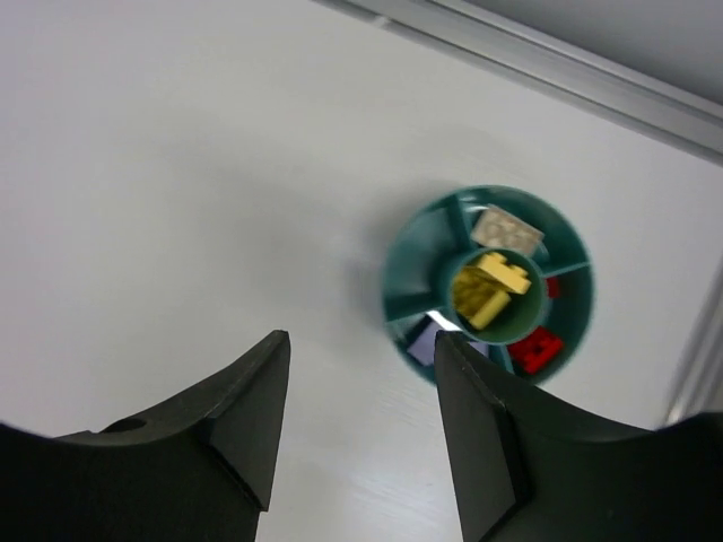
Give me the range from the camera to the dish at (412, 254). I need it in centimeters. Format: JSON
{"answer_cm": 37.5}

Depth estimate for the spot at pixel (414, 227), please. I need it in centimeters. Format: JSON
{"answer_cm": 37.4}

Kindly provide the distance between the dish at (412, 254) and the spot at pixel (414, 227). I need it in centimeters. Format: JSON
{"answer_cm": 2.3}

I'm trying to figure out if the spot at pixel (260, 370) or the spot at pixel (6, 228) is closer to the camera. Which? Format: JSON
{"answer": "spot at pixel (260, 370)"}

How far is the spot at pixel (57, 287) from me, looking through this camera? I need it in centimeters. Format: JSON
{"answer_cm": 40.4}

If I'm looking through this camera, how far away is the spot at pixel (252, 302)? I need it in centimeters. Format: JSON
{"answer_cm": 40.3}

